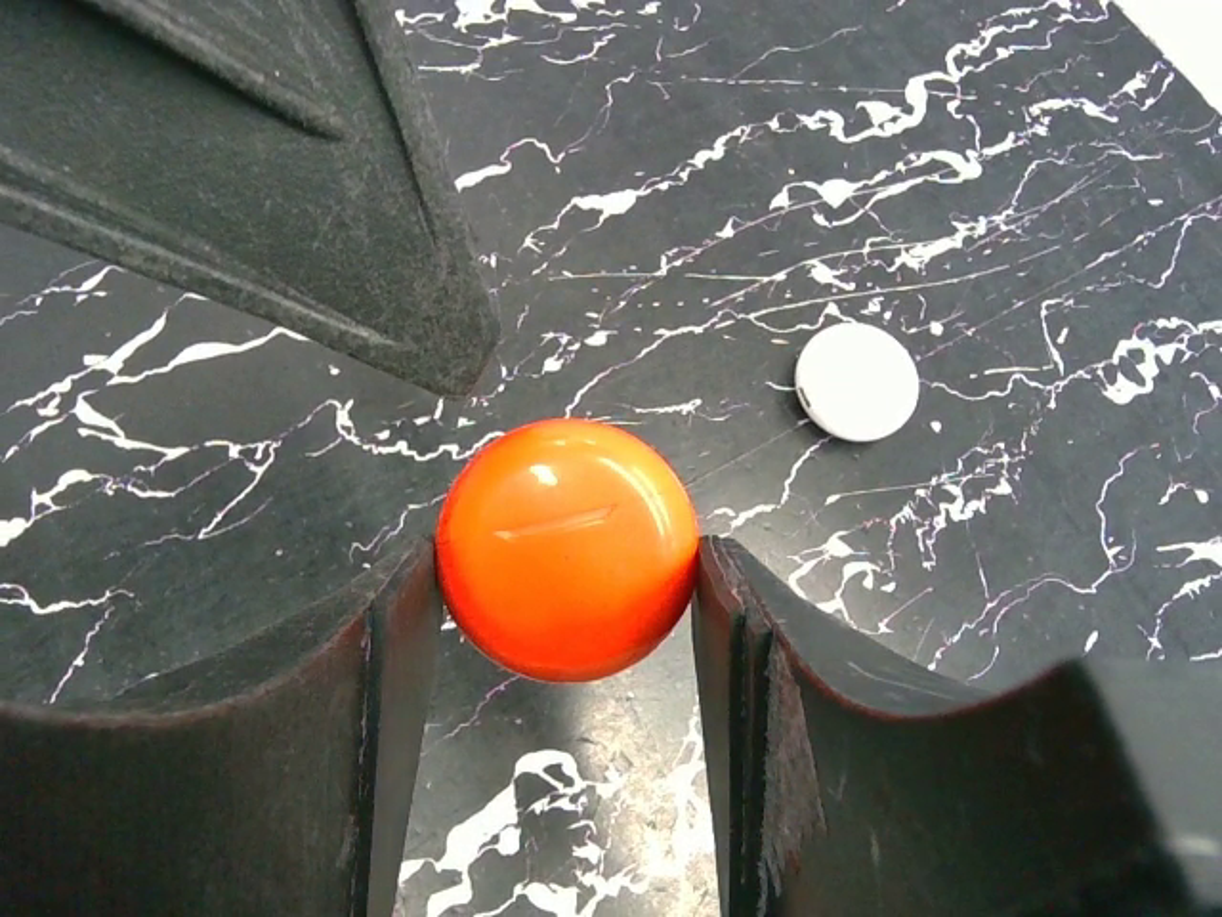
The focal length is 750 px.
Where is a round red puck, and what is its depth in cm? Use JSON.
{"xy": [568, 549], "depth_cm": 13.1}
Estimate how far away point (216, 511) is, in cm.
25.6
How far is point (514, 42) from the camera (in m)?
0.351
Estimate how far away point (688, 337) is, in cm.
31.0
